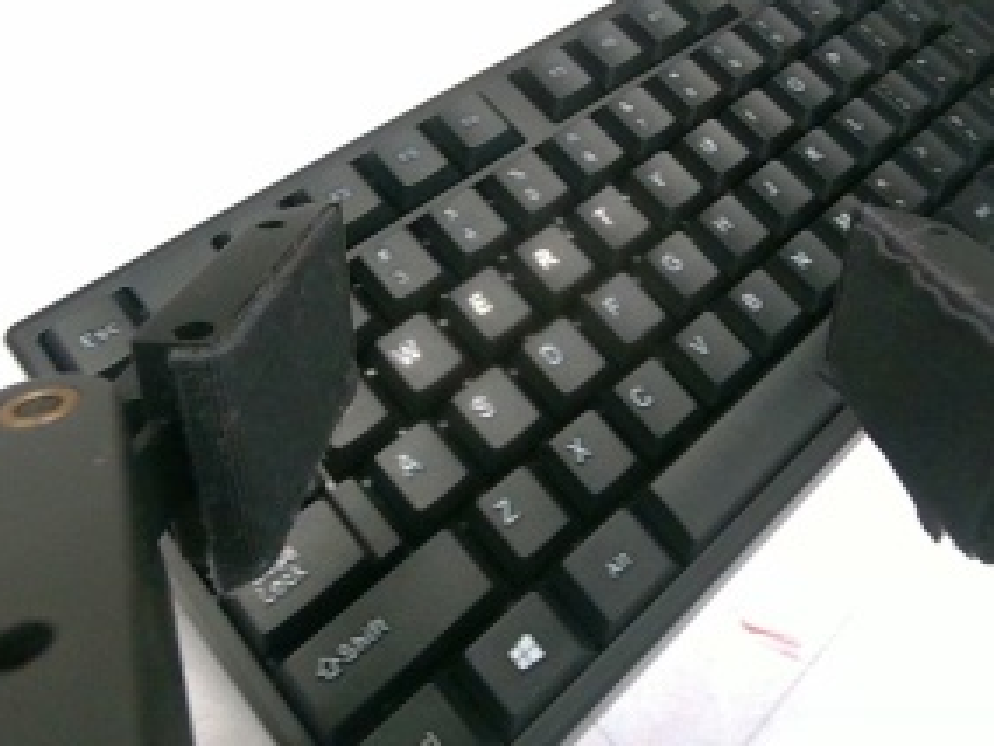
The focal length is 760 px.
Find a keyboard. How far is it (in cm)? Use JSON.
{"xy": [915, 57], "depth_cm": 22.3}
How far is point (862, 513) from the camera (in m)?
0.178
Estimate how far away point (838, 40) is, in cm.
21.9
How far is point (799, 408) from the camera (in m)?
0.168
